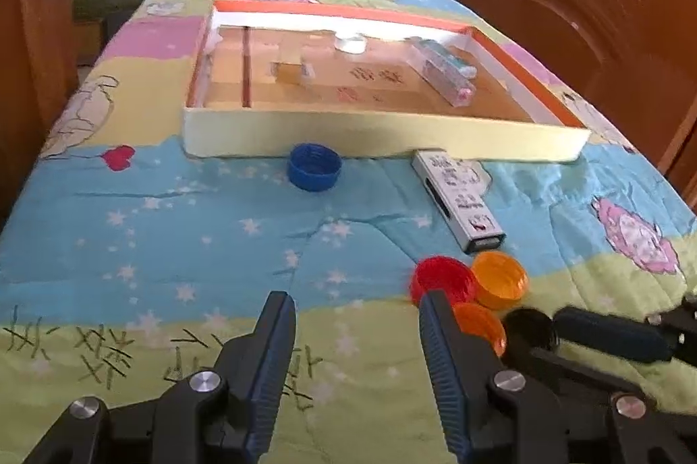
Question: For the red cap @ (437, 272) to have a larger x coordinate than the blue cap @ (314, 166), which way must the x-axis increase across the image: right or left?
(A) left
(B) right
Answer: (B)

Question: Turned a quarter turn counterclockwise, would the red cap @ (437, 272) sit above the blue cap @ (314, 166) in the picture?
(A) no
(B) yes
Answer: (B)

